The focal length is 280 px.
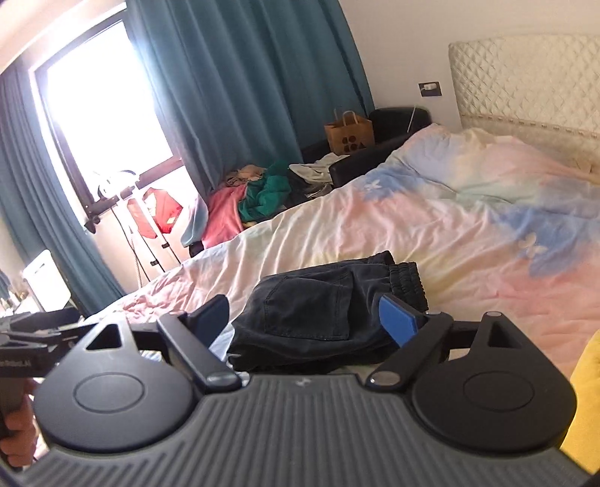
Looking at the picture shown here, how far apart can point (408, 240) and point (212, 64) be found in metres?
1.563

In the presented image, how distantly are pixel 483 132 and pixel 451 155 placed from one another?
146mm

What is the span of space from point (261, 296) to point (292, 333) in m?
0.106

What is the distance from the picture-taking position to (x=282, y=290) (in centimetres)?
49.3

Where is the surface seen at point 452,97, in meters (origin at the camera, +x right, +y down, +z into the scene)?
(0.723, -0.675, 1.122)

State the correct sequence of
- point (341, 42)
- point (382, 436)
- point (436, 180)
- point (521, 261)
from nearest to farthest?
point (382, 436)
point (521, 261)
point (436, 180)
point (341, 42)

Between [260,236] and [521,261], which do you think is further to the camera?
[260,236]

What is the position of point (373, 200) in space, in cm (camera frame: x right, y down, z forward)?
(20.5, -10.3, 83.6)

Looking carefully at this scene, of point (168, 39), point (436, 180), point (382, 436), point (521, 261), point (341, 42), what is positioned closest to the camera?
point (382, 436)

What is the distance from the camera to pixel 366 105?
1824mm

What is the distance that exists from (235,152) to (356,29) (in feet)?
3.892

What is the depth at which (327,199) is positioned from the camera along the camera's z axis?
3.098ft

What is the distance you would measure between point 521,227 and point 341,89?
1.633m

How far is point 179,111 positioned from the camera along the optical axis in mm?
1432

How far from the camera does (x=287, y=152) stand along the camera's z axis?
1.804 metres

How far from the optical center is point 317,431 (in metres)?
0.043

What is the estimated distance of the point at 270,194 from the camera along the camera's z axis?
4.544 ft

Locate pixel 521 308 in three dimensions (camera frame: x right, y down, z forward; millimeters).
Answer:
(355, 123, 348)

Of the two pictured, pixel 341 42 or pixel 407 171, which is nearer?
pixel 407 171

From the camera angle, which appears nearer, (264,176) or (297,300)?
(297,300)

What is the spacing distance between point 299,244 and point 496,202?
0.549 meters

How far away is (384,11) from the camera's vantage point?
1.153 m

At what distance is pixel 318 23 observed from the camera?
150.1 centimetres
